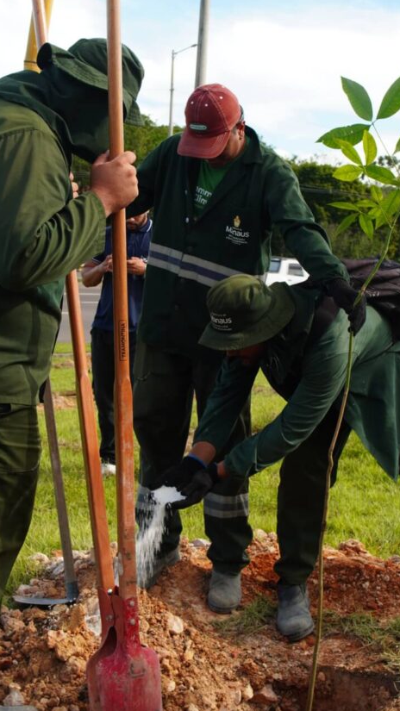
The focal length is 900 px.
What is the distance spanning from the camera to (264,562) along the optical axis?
173 inches

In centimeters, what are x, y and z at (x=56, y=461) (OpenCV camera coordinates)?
(-57, 42, 358)

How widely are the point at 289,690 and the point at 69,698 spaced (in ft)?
2.88

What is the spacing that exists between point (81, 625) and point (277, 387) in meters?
1.23

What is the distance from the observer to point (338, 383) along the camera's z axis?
3274 mm

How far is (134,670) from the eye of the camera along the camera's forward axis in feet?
9.90

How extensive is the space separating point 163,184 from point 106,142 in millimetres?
981

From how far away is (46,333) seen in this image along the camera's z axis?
2.82 m

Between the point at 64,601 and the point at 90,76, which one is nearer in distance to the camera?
the point at 90,76

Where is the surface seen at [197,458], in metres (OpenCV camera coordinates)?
(-0.01, 0.39, 3.48)

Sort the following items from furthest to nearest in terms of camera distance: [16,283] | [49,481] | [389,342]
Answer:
[49,481] → [389,342] → [16,283]

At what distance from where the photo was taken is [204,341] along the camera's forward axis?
325 centimetres

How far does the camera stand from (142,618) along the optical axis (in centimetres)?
372

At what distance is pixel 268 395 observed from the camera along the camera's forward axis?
1018 cm

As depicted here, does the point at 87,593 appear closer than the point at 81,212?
No

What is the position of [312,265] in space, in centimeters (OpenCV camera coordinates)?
(42, -34, 334)

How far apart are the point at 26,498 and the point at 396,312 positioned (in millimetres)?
1614

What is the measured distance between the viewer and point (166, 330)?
387cm

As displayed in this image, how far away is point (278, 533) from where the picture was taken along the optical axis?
12.6 ft

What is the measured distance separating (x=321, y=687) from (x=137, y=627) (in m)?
0.94

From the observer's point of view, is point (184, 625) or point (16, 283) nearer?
point (16, 283)

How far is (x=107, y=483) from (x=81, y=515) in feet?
2.37

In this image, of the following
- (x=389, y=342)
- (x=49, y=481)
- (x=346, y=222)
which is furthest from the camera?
(x=49, y=481)
